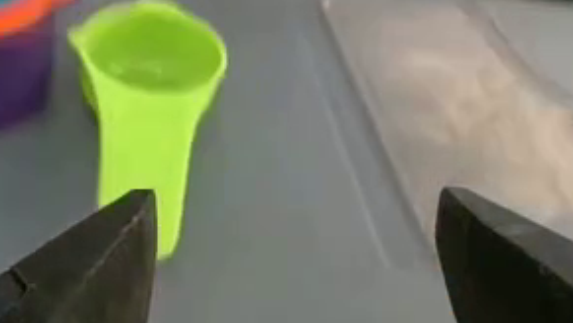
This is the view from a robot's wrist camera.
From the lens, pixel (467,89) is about 369 mm away.
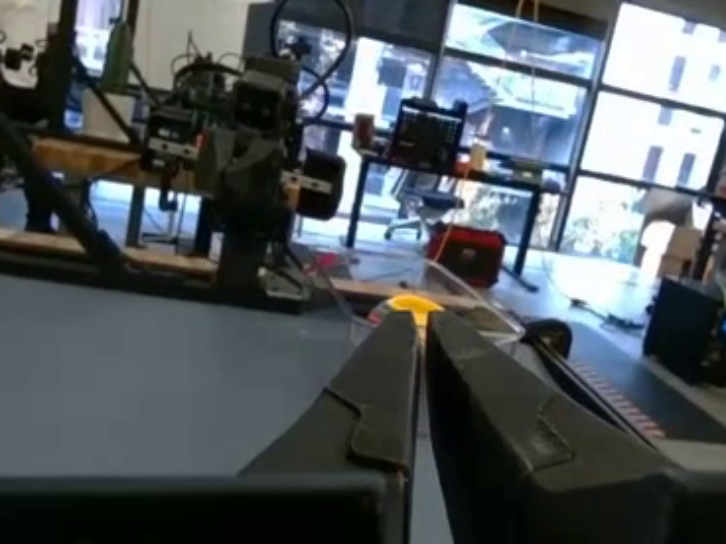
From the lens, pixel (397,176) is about 4057 mm away.
